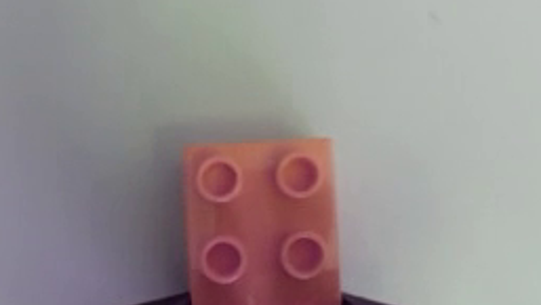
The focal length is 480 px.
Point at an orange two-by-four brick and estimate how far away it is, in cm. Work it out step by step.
Pixel: (266, 287)
Edges: (189, 288), (340, 281)
Apparent span = sqrt((340 - 189)^2 + (288 - 281)^2) = 151 px
True span: about 3.0 cm
Distance = focal length * true span / apparent span = 480 * 3.0 / 151 = 9.5 cm
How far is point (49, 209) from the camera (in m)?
0.115
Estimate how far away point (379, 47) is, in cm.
12.1
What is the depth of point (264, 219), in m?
0.094
